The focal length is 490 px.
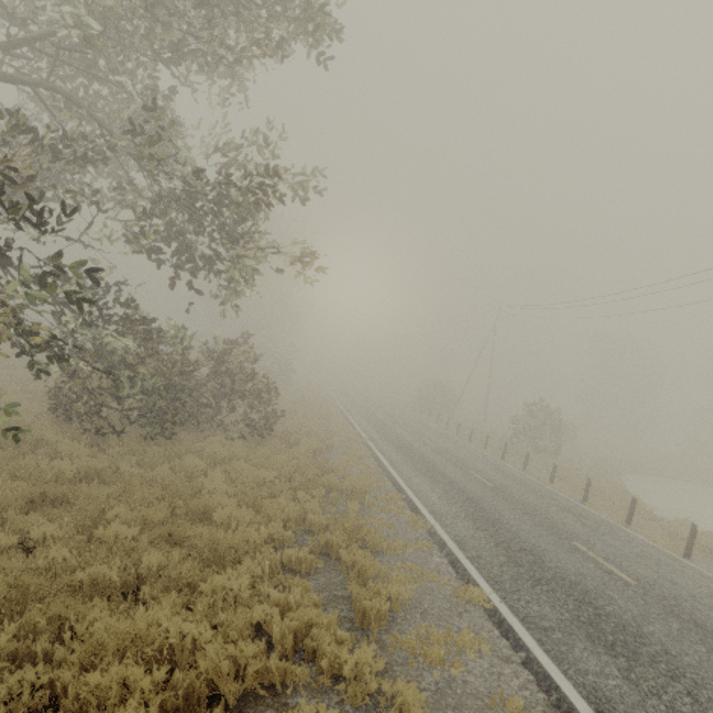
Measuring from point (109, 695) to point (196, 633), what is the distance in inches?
41.9

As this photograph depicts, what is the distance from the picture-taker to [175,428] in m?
15.1

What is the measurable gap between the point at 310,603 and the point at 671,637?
5886 mm

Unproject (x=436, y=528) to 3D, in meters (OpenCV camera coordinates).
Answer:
(1.87, 4.06, 10.89)

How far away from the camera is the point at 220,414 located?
18274 millimetres

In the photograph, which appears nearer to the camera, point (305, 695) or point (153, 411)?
point (305, 695)

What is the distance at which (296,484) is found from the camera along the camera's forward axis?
39.9ft

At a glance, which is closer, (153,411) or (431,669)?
(431,669)

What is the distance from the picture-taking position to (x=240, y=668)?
5.07 m

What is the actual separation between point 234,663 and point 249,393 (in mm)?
12576

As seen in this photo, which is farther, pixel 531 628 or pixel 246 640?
pixel 531 628

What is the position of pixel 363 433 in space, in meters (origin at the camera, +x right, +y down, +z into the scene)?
(0.38, 4.01, 24.29)

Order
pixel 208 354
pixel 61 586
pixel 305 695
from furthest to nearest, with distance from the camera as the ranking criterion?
pixel 208 354, pixel 61 586, pixel 305 695

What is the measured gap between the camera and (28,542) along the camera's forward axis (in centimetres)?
720

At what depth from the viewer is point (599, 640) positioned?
6718 millimetres

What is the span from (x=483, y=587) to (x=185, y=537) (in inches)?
205

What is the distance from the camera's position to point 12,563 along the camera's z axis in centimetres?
607

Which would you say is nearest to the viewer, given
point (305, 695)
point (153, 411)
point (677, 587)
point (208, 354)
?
point (305, 695)

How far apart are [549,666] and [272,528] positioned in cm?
507
